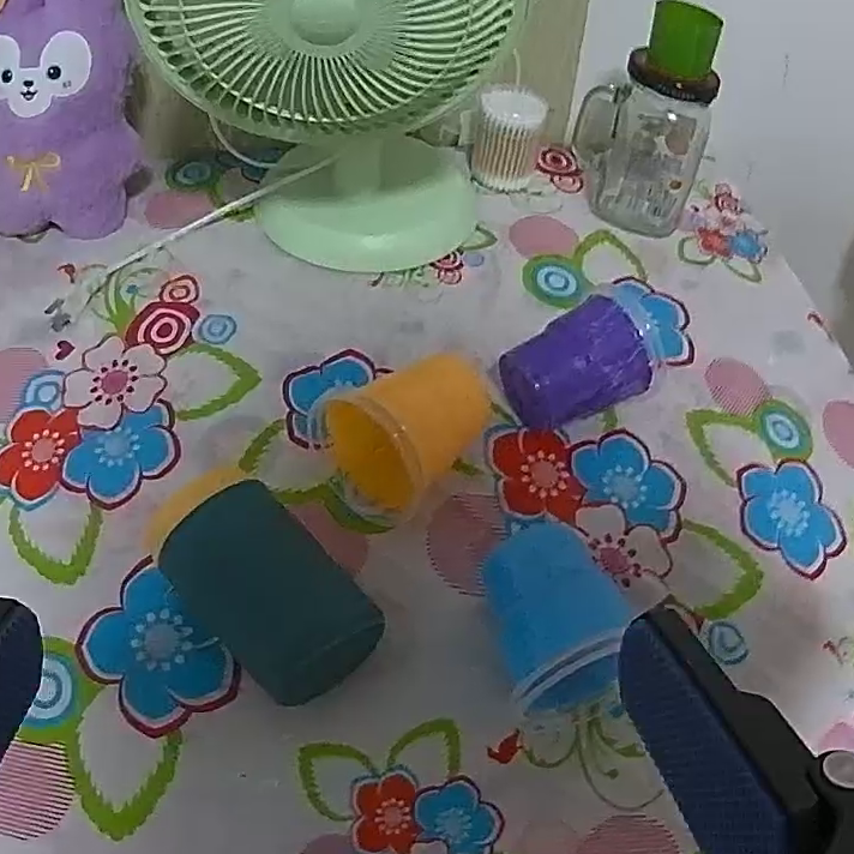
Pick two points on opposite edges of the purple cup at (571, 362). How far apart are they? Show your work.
Real size ≈ 5.9 cm
Endpoints: (551, 321), (596, 411)
Size in the image = √((596 − 551)² + (411 − 321)²) = 101 px
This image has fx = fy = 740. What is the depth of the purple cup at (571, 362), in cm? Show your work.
Depth = focal length × real size ÷ size in the image = 740 × 5.9 ÷ 101 = 43.2 cm
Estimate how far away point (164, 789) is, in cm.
31.1
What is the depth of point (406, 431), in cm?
35.8
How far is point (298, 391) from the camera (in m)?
0.47
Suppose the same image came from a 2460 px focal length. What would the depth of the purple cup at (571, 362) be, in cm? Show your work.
Depth = focal length × real size ÷ size in the image = 2460 × 5.9 ÷ 101 = 143.7 cm
